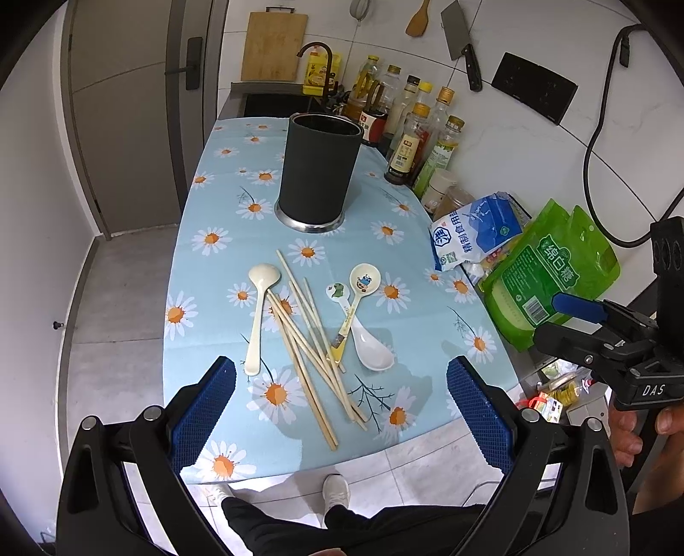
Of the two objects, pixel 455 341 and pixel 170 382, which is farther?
pixel 455 341

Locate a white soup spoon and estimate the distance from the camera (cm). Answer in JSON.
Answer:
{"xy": [372, 350], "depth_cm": 30.0}

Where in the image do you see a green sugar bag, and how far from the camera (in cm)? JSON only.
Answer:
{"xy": [551, 273], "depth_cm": 29.6}

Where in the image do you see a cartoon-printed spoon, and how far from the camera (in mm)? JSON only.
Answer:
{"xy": [364, 280], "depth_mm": 370}

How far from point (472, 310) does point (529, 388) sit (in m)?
1.498

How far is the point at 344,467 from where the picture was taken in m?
0.936

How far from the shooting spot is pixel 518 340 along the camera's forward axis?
354mm

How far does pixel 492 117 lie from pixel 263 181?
0.473m

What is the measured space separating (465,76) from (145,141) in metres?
1.455

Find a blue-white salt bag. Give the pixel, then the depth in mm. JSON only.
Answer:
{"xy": [475, 235], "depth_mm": 412}

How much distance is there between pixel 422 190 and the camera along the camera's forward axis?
0.538 m

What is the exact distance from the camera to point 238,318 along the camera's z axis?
29.6cm

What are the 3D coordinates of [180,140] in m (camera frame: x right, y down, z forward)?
(-0.852, -0.760, 1.031)

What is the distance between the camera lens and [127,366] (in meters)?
0.915

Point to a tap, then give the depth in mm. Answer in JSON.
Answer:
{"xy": [329, 63], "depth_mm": 814}

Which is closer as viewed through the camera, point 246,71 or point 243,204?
point 243,204

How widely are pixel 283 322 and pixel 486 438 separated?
0.259m

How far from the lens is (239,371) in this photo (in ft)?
0.848

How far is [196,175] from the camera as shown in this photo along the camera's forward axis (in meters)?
0.445

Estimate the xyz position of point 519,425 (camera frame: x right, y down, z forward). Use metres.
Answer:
(0.057, 0.045, 0.063)

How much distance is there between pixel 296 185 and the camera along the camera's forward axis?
1.172ft

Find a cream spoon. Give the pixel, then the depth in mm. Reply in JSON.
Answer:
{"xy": [258, 316], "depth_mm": 300}

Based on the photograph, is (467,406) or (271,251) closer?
(467,406)
